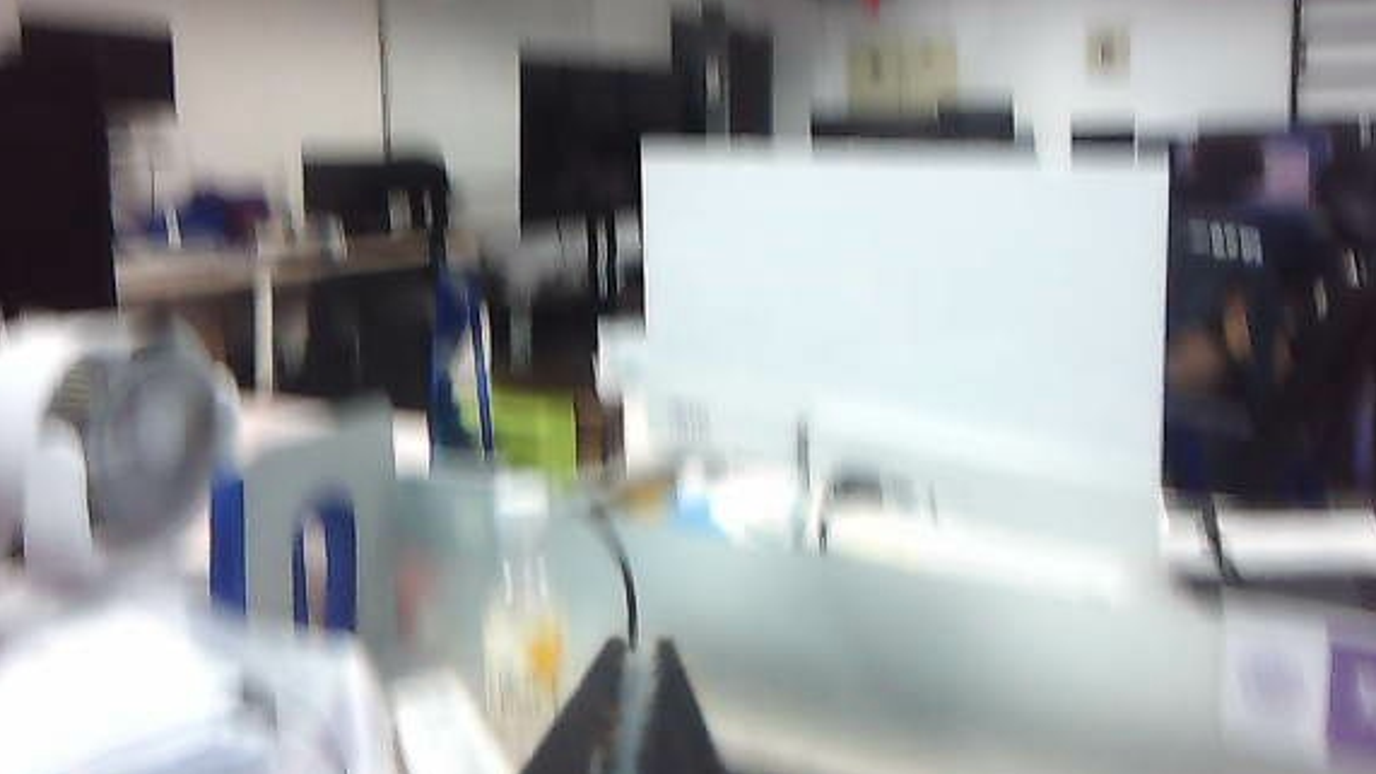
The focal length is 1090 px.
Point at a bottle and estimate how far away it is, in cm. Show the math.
Position in the image: (524, 620)
Opposite edges: (485, 619), (565, 619)
Size in the image = 565 − 485 = 80 px
True size ≈ 5.9 cm
Distance = focal length × true size / size in the image = 1090 × 5.9 / 80 = 80.4 cm
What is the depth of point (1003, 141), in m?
4.87
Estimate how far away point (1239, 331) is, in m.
3.14
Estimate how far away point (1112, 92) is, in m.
6.18
